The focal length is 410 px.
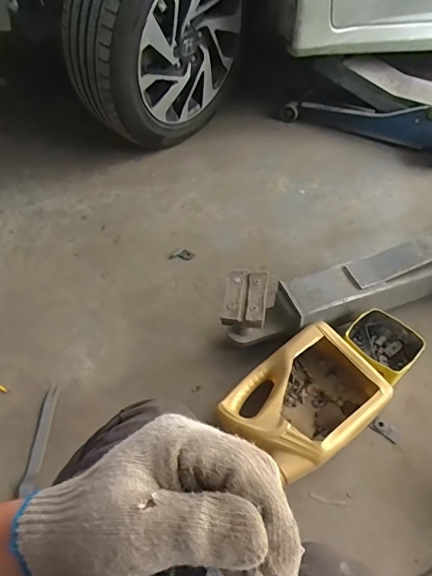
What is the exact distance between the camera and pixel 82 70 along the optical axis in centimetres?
108.1

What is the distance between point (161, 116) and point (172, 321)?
27.84 inches

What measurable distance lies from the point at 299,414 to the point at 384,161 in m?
0.972

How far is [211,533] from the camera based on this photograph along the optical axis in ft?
0.546

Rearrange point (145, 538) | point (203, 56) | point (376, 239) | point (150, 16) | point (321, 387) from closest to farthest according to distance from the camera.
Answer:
point (145, 538), point (321, 387), point (150, 16), point (376, 239), point (203, 56)

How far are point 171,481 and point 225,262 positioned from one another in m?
0.899

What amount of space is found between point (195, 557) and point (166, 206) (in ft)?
3.615

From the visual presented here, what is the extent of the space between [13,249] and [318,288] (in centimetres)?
81.3

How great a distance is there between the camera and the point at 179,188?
1.272 m

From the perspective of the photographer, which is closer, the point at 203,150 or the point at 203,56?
the point at 203,56

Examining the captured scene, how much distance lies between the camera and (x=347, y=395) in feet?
2.728

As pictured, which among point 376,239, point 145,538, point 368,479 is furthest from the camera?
point 376,239

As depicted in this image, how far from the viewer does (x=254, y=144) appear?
1.433 m

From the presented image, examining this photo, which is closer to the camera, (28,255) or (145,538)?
(145,538)

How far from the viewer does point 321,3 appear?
1.133 meters

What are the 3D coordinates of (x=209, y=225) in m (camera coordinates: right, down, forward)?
(-0.019, -0.179, 1.169)

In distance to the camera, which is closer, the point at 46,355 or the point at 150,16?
the point at 46,355

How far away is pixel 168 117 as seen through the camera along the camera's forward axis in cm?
128.9

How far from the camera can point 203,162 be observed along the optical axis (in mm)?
1368

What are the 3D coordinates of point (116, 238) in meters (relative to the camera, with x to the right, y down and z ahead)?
(-0.263, -0.130, 1.084)

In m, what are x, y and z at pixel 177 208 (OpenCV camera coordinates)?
(-0.115, -0.235, 1.205)

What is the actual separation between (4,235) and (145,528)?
115.6 cm

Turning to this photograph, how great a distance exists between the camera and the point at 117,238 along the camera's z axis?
1084 mm
